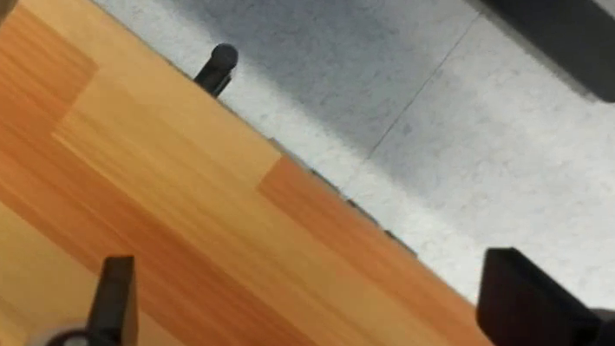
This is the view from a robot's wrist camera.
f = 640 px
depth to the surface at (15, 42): 21 centimeters
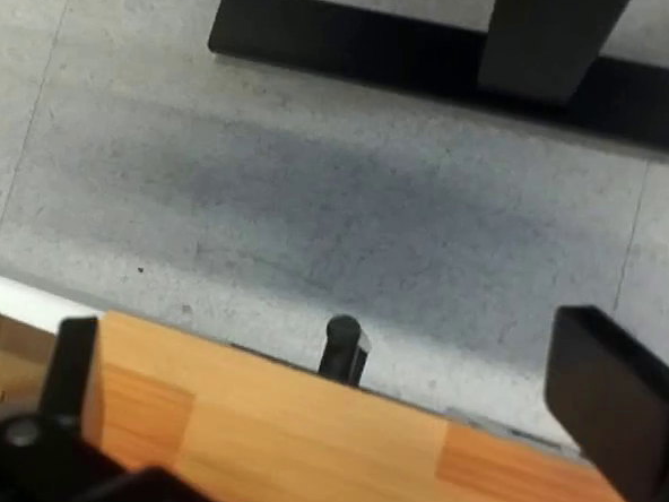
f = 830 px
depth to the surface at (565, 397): 17 centimeters
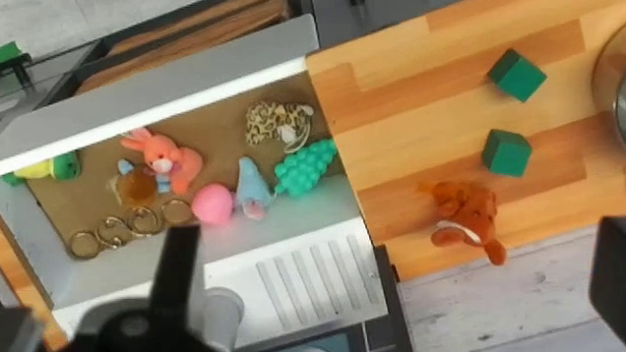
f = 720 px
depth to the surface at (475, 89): 62 centimeters
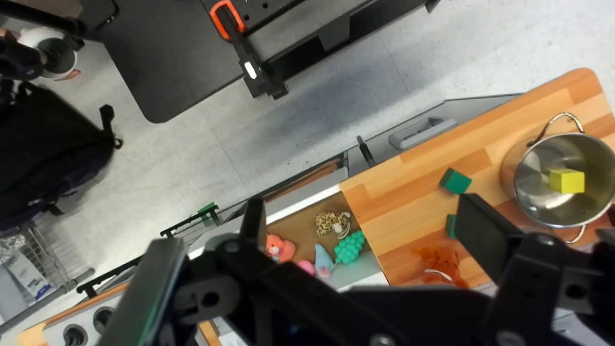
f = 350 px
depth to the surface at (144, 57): 44 centimeters
